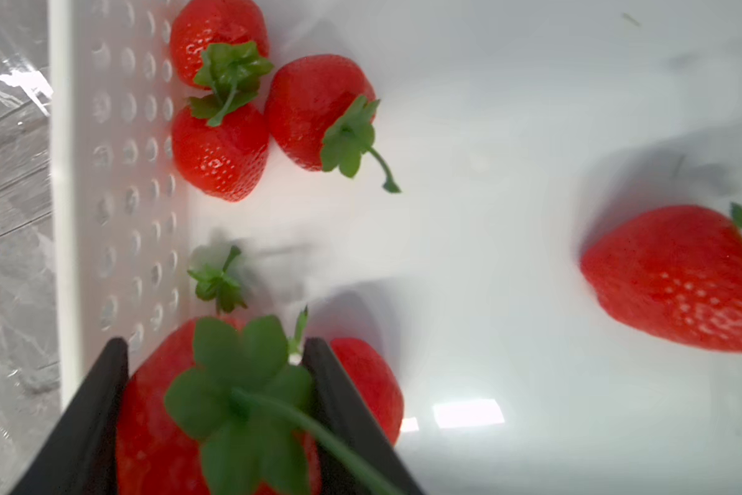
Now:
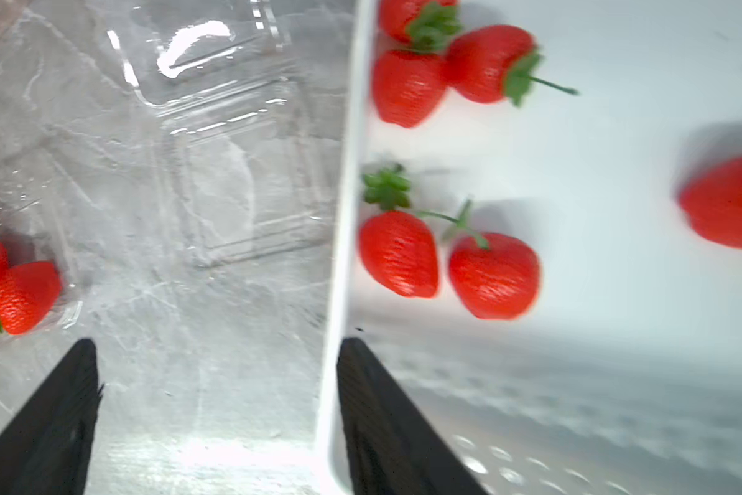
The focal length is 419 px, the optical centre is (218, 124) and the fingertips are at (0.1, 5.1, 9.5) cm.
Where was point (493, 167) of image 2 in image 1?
[346, 240]
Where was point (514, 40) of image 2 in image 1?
[338, 81]
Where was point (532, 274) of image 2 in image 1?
[393, 398]
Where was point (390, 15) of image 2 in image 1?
[179, 59]
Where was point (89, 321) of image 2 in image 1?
out of view
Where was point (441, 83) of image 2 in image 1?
[255, 148]
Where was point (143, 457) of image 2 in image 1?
out of view
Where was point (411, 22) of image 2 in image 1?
[199, 70]
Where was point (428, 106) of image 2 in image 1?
[248, 174]
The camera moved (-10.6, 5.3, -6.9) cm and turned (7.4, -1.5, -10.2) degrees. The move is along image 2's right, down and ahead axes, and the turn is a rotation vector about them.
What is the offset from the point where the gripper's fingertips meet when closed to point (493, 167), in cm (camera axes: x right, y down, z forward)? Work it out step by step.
Same point in image 1: (346, 240)
Lens distortion: small
Without the rotation = (346, 240) rotated by (-7.4, 1.5, 10.2) degrees = (336, 325)
Shift in y = 325 - 167 = 158 px
Pixels from centre = 325 - 124 = 201 px
Depth = (focal length * move down - pixels from centre * move ahead) / shift = (419 * 5.3 - 201 * (-6.9)) / 158 = (2220.7 - (-1386.9)) / 158 = 3607.6 / 158 = 22.8 cm
Right of the camera = (x - centre x) * depth / focal length = (493 - 218) * 22.8 / 419 = 15.0 cm
Down from the camera = (y - centre y) * depth / focal length = (167 - 124) * 22.8 / 419 = 2.3 cm
Offset = (right, down, depth) - fingertips = (15.0, 2.3, 22.8) - (0.1, 5.1, 9.5) = (14.9, -2.8, 13.3) cm
Would the fingertips close on that exact spot? no
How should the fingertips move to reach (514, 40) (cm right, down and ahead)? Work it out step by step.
Same point in image 1: (338, 81)
Lens distortion: small
Without the rotation = (338, 81) rotated by (-7.4, 1.5, 10.2) degrees = (351, 158)
Shift in x = 351 - 514 = -163 px
Pixels from centre = 351 - 218 = 133 px
Depth = (focal length * move right - pixels from centre * move ahead) / shift = (419 * (-10.6) - 133 * (-6.9)) / (-163) = (-4441.4 - (-917.7)) / (-163) = -3523.7 / (-163) = 21.6 cm
Right of the camera ~ 15.3 cm
Down from the camera ~ -4.0 cm
Offset = (right, down, depth) - fingertips = (15.3, -4.0, 21.6) - (0.1, 5.1, 9.5) = (15.2, -9.1, 12.1) cm
Would the fingertips close on that exact spot? no
